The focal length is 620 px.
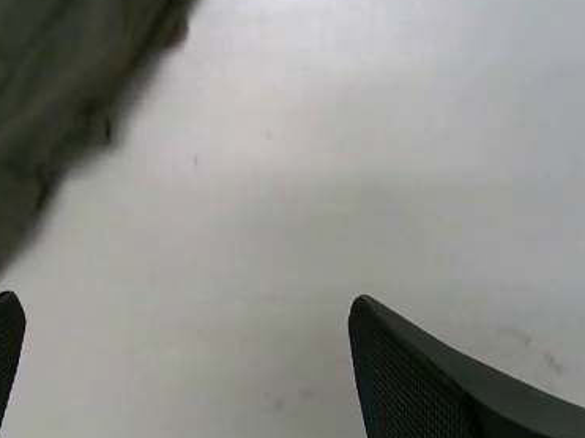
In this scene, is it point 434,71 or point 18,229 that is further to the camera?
point 18,229

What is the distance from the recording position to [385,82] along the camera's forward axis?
291mm

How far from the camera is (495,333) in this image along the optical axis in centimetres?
30.2

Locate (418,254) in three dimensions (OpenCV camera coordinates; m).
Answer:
(0.058, 0.017, 0.300)

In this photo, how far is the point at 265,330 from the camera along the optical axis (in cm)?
31.2

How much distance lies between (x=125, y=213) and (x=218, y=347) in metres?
0.084

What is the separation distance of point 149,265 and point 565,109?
0.206m

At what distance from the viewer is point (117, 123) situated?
303 mm

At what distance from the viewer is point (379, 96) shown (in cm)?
29.2

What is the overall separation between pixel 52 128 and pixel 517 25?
0.212 m

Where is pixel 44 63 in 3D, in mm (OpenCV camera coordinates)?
(-113, -71, 271)

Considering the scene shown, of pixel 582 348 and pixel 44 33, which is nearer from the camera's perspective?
pixel 44 33

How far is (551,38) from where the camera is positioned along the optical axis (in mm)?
283

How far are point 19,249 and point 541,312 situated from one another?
26.2 centimetres

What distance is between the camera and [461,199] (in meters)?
0.295

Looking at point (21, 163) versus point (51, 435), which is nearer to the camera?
point (21, 163)

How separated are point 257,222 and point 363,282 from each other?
0.192 feet

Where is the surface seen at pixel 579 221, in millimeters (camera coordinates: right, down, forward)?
(126, 1, 292)

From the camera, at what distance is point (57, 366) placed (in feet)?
1.065

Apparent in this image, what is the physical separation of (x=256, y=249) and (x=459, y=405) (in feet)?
0.731

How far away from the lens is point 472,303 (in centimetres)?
30.1

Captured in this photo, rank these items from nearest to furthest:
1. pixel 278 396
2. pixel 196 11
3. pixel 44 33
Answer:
pixel 44 33 → pixel 196 11 → pixel 278 396

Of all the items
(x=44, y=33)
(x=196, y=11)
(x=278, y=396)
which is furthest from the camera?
(x=278, y=396)
